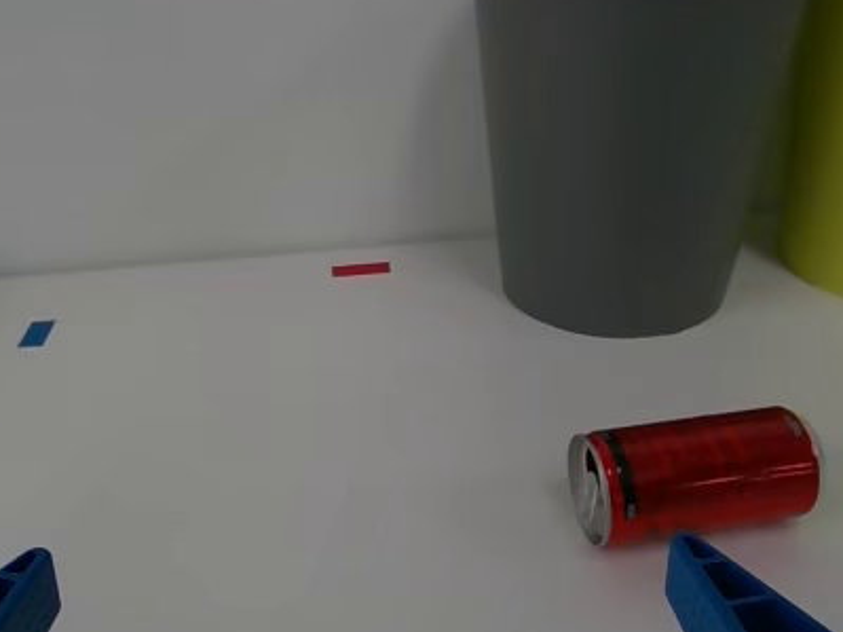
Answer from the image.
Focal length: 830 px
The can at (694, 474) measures 50 millimeters across.
